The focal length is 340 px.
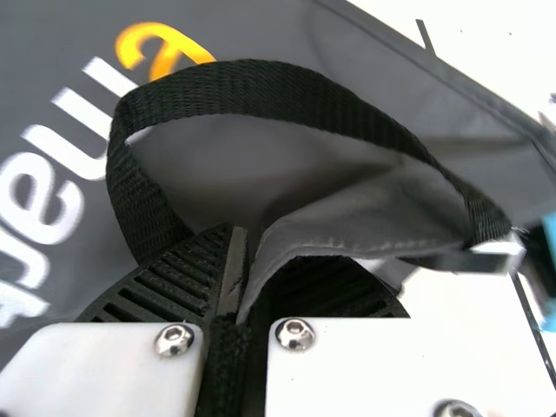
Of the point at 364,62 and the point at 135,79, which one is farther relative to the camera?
the point at 364,62

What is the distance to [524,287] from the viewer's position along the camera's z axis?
1.524 ft

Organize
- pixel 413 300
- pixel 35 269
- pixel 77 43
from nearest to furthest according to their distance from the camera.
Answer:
pixel 35 269 → pixel 77 43 → pixel 413 300

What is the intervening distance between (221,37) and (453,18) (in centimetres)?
42.7

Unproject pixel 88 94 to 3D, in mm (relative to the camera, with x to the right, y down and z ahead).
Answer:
(-180, -103, 318)

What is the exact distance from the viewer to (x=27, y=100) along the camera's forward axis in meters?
0.299

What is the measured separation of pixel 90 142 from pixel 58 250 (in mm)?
101

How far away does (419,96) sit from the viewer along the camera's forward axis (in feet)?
1.553

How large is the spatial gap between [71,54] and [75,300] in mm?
229

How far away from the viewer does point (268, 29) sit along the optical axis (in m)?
0.414

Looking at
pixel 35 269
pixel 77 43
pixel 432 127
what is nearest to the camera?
pixel 35 269

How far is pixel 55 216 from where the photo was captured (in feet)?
0.940

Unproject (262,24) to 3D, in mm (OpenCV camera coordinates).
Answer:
(-19, -218, 413)

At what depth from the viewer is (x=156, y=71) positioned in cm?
34.7

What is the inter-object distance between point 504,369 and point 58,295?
502 millimetres

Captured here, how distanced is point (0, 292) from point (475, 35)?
740 mm

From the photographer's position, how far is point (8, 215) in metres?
0.275

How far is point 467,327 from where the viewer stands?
0.417m

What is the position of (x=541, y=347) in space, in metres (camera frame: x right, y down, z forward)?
(0.350, 0.192, 0.446)

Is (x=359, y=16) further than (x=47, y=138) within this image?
Yes

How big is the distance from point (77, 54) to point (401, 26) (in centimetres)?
44.6

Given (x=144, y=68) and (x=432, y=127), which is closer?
(x=144, y=68)

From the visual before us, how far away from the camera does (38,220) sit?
28.2 cm
